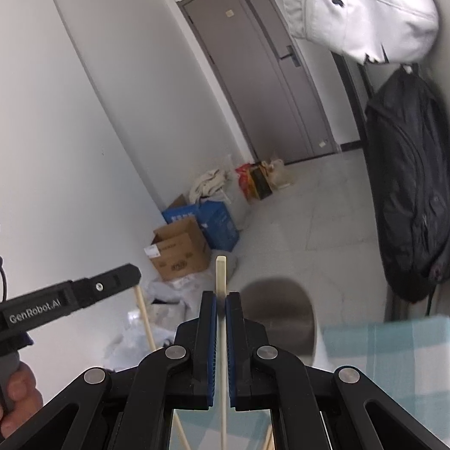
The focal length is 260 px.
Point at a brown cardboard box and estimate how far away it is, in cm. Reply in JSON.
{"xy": [179, 251], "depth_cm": 124.6}
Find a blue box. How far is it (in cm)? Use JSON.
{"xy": [213, 216], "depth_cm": 146.5}
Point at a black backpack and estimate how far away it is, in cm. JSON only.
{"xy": [407, 147], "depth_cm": 31.6}
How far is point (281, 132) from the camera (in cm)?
240.0
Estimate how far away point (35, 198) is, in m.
0.88
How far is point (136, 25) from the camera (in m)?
1.49
